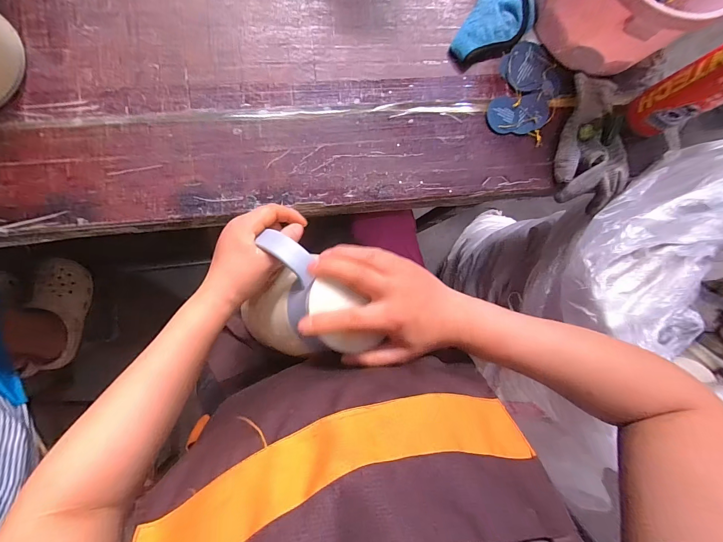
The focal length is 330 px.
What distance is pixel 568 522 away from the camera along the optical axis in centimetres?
20.0

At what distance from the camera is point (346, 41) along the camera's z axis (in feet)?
1.484

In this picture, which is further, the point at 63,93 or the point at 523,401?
the point at 523,401

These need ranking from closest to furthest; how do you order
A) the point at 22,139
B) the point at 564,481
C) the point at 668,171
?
the point at 22,139 < the point at 668,171 < the point at 564,481

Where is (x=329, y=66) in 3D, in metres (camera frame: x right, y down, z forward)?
(-0.042, -0.275, 0.447)

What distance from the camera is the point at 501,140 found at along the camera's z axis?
0.478 metres

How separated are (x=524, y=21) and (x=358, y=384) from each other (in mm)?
545

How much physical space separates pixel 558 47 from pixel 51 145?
666mm

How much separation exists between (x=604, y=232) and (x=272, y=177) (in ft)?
1.430

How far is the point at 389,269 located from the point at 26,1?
1.772ft

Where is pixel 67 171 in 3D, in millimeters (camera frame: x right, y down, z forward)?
(-349, -118, 395)

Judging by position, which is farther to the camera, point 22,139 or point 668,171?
point 668,171

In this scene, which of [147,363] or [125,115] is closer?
[147,363]

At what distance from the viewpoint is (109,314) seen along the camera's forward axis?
0.999 m

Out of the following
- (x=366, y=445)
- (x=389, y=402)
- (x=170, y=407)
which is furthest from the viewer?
(x=170, y=407)

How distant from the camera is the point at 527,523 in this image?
185 mm

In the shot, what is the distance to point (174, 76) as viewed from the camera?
0.418 meters

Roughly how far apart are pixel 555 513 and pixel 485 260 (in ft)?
2.205

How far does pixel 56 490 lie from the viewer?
0.234 m

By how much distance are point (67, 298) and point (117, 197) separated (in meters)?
0.588

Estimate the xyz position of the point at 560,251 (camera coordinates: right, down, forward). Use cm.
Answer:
(33.2, -3.3, 55.3)

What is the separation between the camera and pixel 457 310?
31.8 cm

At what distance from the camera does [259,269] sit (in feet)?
1.076
